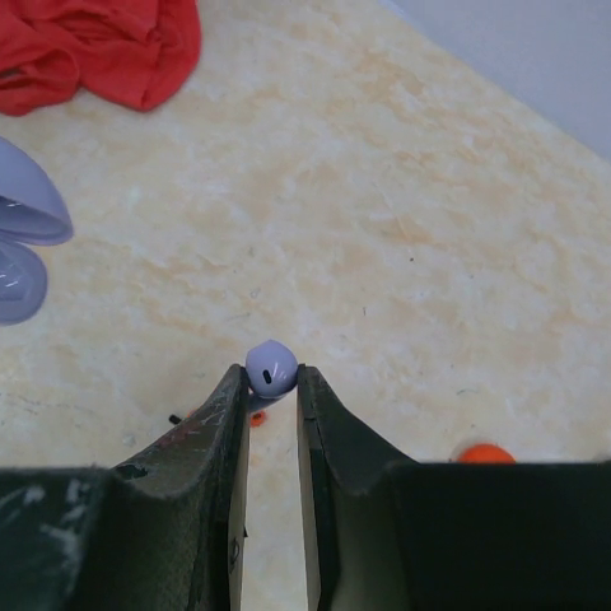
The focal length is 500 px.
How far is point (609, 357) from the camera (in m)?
0.437
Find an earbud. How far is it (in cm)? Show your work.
Location: (270, 362)
Edge pixels: (260, 345), (284, 393)
Apparent span = sqrt((284 - 260)^2 + (393 - 345)^2) = 54 px
Physical span: about 1.5 cm
Distance from the camera = focal length * physical span / apparent span = 500 * 1.5 / 54 = 13.9 cm
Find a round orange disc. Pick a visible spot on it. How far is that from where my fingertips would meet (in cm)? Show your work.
Where the fingertips would meet: pixel (278, 377), depth: about 14.9 cm
Round orange disc: pixel (483, 452), depth: about 36.4 cm
Ahead = object depth - fingertip depth = 36.4 - 14.9 = 21.5 cm
Right of the fingertips: about 14.4 cm
Down from the fingertips: about 8.5 cm
Distance = sqrt(ahead^2 + right^2 + down^2) = sqrt(21.5^2 + 14.4^2 + 8.5^2) = 27.2 cm
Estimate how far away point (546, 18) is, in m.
0.493
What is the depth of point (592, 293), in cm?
46.3
